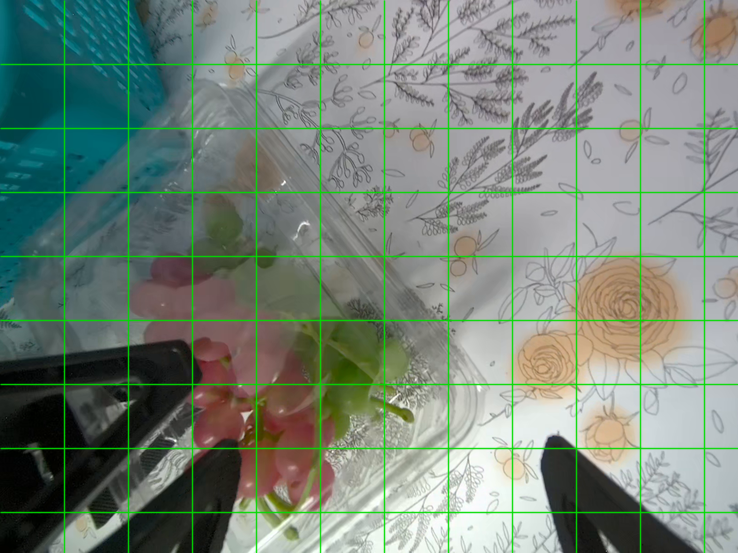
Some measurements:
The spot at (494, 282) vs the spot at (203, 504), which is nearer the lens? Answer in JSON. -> {"estimate": "spot at (203, 504)"}
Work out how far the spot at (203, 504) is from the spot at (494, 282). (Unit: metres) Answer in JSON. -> {"estimate_m": 0.141}
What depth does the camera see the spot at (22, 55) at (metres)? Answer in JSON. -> {"estimate_m": 0.136}
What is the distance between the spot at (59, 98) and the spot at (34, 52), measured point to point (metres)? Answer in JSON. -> {"estimate_m": 0.017}
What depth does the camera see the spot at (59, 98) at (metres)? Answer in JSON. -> {"estimate_m": 0.151}
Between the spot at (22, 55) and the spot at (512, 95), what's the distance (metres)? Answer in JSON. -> {"estimate_m": 0.216}
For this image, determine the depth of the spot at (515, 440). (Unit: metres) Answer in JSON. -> {"estimate_m": 0.151}
